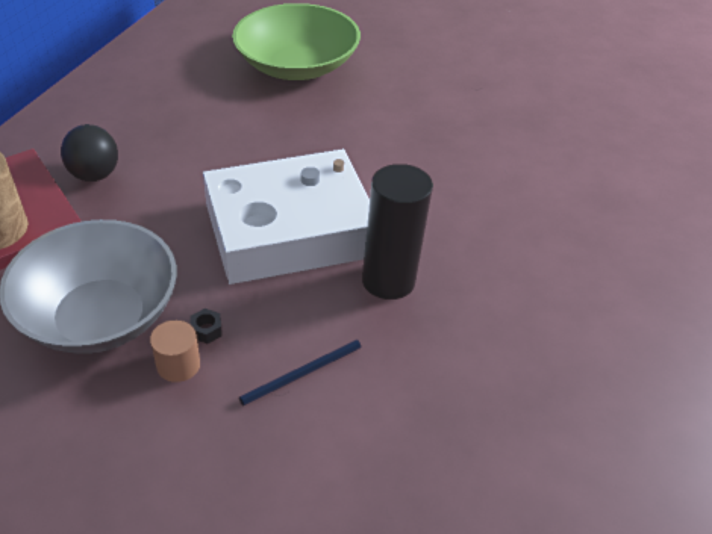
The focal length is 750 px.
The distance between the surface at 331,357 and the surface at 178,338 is 9.4 centimetres.
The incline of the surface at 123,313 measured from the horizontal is 0 deg.
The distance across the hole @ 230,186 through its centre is 1.7 centimetres.
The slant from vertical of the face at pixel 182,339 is 90 deg.
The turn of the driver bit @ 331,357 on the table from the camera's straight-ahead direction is 52 deg.
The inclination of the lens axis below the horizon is 45 deg.
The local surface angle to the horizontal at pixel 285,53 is 0 deg.
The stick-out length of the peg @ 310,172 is 0.7 centimetres.
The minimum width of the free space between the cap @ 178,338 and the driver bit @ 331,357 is 3.4 centimetres.
